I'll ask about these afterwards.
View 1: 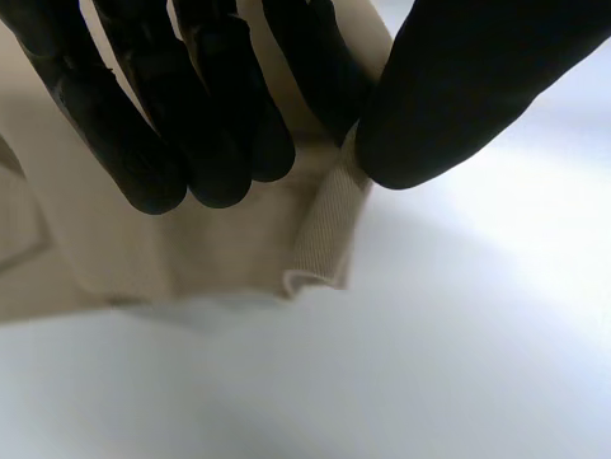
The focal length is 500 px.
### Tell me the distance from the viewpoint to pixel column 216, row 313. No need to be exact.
23 centimetres

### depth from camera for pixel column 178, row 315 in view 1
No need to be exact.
23 centimetres

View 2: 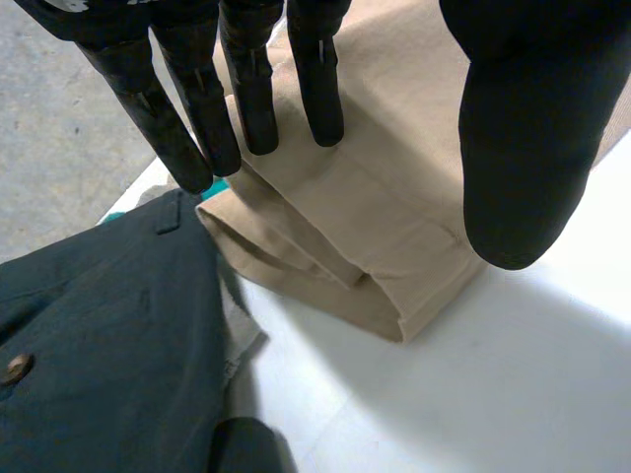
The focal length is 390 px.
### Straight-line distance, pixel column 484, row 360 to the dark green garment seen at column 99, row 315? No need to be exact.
18 centimetres

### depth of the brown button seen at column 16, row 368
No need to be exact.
18 centimetres

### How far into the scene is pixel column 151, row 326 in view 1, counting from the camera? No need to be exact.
23 centimetres

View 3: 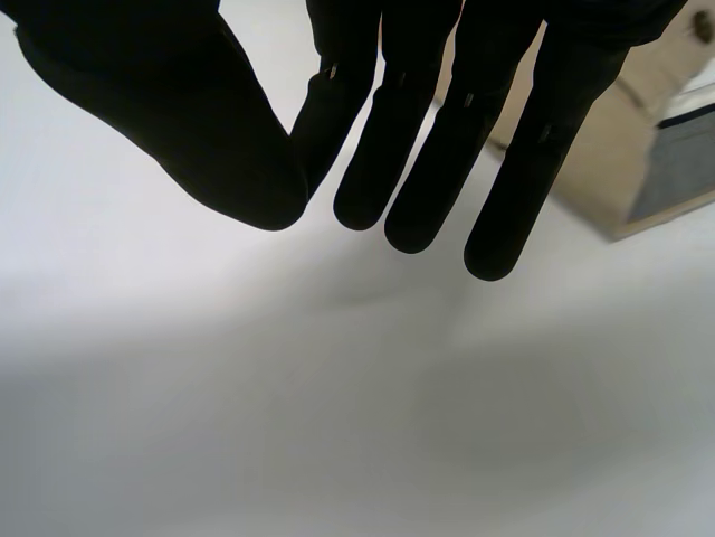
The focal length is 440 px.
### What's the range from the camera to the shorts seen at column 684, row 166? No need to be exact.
23 centimetres

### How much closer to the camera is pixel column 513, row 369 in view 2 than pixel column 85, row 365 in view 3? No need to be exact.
6 centimetres

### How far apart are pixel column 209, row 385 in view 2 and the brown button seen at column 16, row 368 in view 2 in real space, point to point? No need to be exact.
11 centimetres

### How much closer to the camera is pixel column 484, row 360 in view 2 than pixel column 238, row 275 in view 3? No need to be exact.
7 centimetres

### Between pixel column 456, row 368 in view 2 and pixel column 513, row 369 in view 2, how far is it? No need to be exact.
2 centimetres

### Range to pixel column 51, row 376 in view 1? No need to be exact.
22 centimetres

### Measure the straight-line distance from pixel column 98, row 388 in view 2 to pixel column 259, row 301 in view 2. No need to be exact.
8 centimetres

